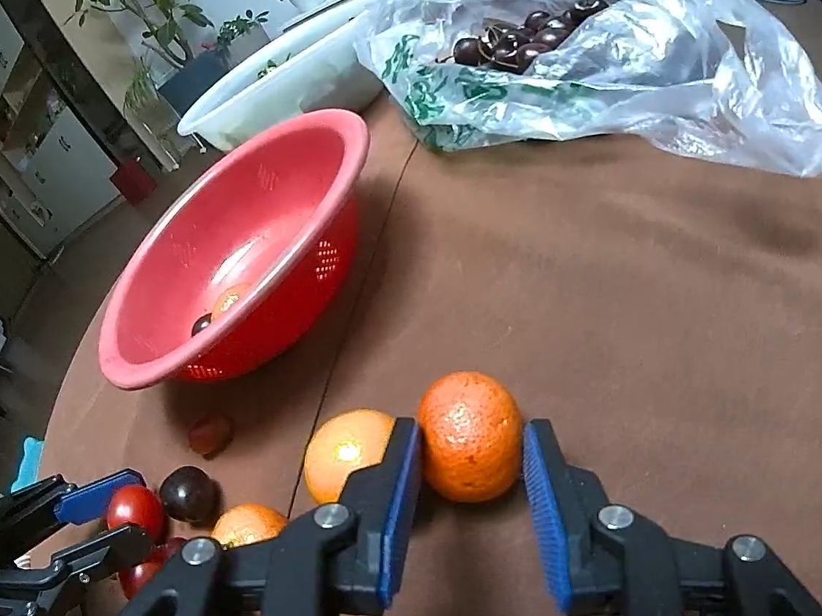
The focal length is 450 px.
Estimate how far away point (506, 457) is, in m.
0.118
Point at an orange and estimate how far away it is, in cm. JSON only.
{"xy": [470, 420], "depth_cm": 11.9}
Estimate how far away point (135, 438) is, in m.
0.228
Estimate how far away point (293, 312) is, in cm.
18.7
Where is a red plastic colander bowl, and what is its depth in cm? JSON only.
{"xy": [254, 248], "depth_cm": 28.5}
